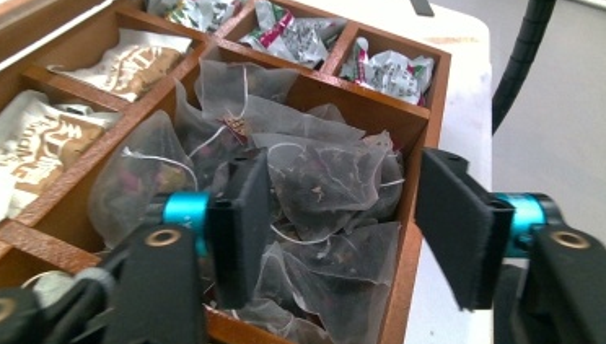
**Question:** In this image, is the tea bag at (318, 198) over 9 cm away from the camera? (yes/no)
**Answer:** Yes.

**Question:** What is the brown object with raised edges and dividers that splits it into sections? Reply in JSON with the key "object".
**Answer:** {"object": "wooden box with compartments"}

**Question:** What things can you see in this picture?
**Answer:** I can see a divided wooden box, mesh tea bags with strings, small wrapped packets, a white surface, a black cable and a black gripper with teal parts.

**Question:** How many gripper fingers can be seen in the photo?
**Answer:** There are two gripper fingers.

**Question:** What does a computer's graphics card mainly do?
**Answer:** A graphics card mainly produces the images that are shown on the screen.

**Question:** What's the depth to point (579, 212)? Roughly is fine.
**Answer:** Roughly 115 cm.

